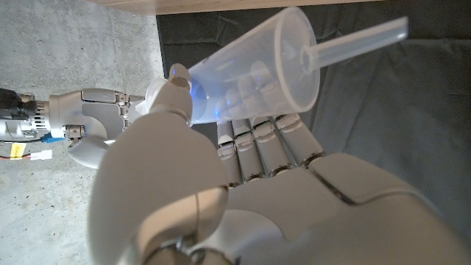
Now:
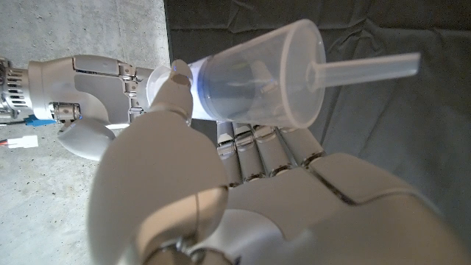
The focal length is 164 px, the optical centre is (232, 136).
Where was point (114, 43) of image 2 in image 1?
[110, 60]
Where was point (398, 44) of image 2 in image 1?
[366, 52]
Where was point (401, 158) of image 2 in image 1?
[379, 155]
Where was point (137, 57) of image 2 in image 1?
[133, 72]
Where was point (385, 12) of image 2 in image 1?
[352, 25]
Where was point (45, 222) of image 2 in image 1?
[44, 235]
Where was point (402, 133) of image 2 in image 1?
[377, 132]
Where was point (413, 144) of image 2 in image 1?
[388, 142]
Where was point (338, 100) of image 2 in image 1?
[319, 104]
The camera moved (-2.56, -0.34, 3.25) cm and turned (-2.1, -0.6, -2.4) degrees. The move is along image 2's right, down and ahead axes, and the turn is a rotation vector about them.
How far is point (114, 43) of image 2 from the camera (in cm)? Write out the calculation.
Match in image 1: (110, 60)
Lens distortion: small, but non-square pixels can throw off triangulation
Estimated depth ≈ 68.8 cm
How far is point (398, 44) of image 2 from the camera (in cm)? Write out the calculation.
Match in image 1: (366, 52)
Lens distortion: small, but non-square pixels can throw off triangulation
Estimated depth ≈ 37.8 cm
